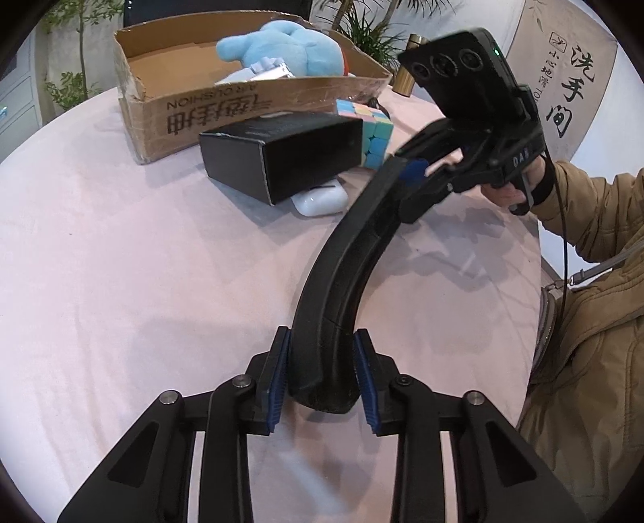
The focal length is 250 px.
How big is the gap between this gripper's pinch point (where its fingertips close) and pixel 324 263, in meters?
0.036

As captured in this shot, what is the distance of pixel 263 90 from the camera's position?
216mm

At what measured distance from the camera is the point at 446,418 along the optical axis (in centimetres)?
6.1

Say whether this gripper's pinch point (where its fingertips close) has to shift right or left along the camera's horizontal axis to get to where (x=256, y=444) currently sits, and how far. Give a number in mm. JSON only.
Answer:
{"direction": "left", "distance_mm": 32}

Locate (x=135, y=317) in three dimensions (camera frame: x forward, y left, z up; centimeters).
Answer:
(12.3, 11.9, -3.4)

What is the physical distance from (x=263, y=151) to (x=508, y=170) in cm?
16.9

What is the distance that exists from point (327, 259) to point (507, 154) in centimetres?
14.8

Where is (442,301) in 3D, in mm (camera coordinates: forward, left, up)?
(175, -96, -29)

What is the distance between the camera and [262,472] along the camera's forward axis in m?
0.090

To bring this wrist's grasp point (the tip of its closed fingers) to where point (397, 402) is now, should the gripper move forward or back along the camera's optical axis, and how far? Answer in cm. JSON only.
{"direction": "back", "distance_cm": 6.1}

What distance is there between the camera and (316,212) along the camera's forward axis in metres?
0.193

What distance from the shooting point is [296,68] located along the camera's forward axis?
26.2cm

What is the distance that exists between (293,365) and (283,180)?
0.378ft

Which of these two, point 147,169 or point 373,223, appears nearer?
point 373,223

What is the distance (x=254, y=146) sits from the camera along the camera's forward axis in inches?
5.32

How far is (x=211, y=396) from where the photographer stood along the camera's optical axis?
69 millimetres

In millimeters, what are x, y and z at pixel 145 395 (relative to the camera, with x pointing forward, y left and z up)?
(98, 99, -74)

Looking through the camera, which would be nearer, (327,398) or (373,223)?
(327,398)

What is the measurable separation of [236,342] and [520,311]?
0.856 ft

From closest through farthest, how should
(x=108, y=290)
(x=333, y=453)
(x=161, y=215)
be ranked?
1. (x=333, y=453)
2. (x=108, y=290)
3. (x=161, y=215)

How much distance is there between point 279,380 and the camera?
0.277ft

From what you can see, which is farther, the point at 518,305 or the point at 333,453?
the point at 518,305

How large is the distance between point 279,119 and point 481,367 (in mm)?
256

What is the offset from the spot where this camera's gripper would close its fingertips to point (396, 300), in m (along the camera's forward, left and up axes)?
(0.037, -0.054, 0.009)

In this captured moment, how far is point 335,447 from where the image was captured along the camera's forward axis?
0.105 meters

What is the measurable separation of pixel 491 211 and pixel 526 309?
0.509ft

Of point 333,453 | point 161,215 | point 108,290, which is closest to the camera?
point 333,453
